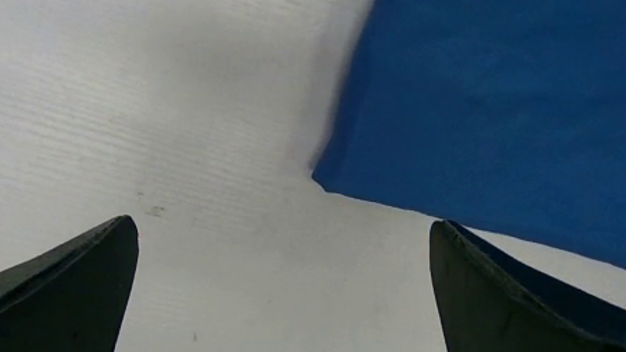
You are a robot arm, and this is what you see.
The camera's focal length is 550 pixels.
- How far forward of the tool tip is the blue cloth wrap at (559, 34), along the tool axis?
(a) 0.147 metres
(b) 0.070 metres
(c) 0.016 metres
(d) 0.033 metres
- a
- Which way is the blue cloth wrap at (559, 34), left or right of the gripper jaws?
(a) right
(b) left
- a
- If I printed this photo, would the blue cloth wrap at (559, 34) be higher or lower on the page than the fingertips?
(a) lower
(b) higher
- b
